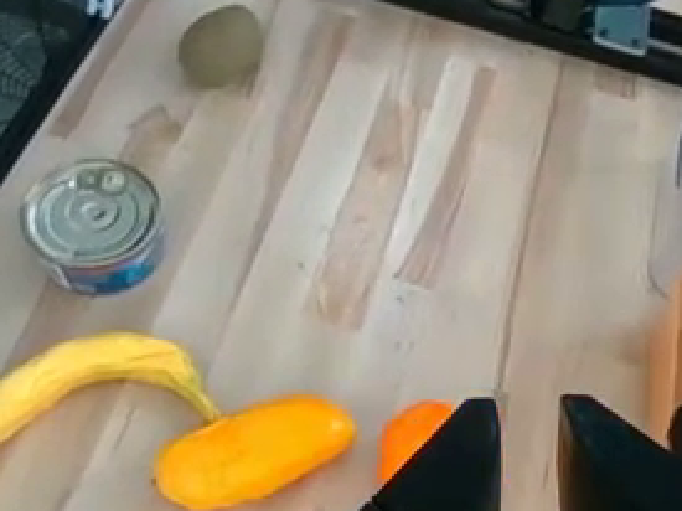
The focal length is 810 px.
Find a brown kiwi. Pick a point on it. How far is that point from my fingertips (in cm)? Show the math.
Where the fingertips would meet: pixel (544, 440), depth ≈ 10.9 cm
Brown kiwi: pixel (219, 45), depth ≈ 62.1 cm
Forward = object depth - fingertip depth = 62.1 - 10.9 = 51.2 cm
Right of the fingertips ≈ -20.0 cm
Down from the fingertips ≈ -21.7 cm
Distance = √(forward² + right² + down²) = √(51.2² + (-20.0)² + (-21.7)²) = 59.1 cm
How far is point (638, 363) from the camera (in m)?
0.59
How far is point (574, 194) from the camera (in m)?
0.66
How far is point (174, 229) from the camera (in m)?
0.57
